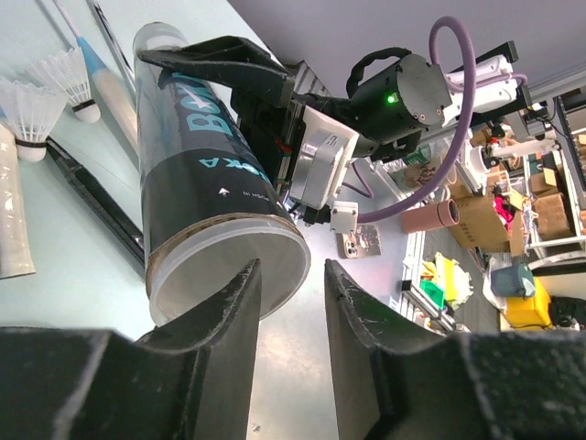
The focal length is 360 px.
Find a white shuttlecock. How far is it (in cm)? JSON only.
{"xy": [33, 109], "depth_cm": 36.6}
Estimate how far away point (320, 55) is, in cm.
77.9
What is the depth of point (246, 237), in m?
0.138
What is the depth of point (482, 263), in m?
3.670
